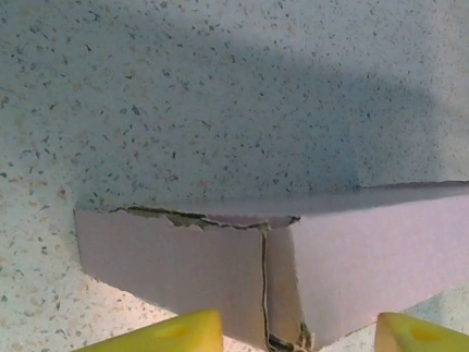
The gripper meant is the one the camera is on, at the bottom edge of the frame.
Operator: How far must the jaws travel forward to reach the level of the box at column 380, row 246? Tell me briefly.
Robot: Still 0.031 m.
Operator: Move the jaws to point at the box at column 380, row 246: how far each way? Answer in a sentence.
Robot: Go 0.023 m right and 0.002 m up.
